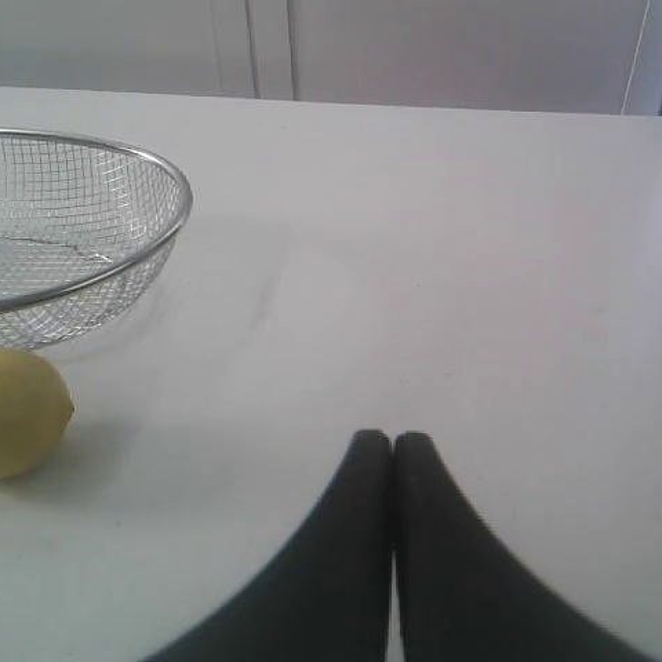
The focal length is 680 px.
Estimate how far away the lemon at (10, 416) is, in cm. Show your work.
Physical size: about 5.4 cm
Opposite edges: (10, 349), (10, 475)
Size in pixels = 475 - 349 = 126 px
Depth = focal length * physical size / size in pixels = 680 * 5.4 / 126 = 29.1 cm
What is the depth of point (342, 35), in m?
1.053
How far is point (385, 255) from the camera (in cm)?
47.8
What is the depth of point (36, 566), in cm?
27.9
